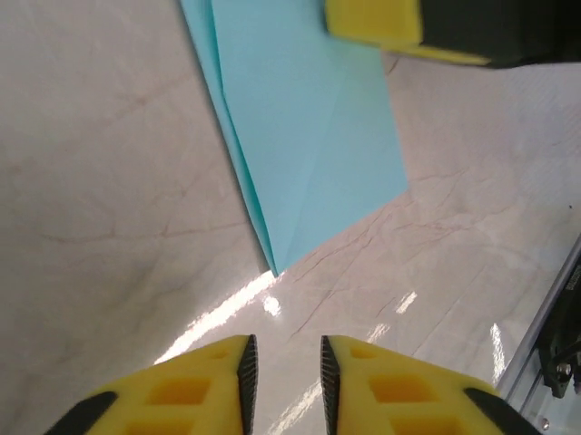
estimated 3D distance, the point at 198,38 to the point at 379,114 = 9.1 cm
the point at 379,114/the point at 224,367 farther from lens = the point at 379,114
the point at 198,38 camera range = 11.2 cm
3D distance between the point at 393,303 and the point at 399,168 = 6.8 cm
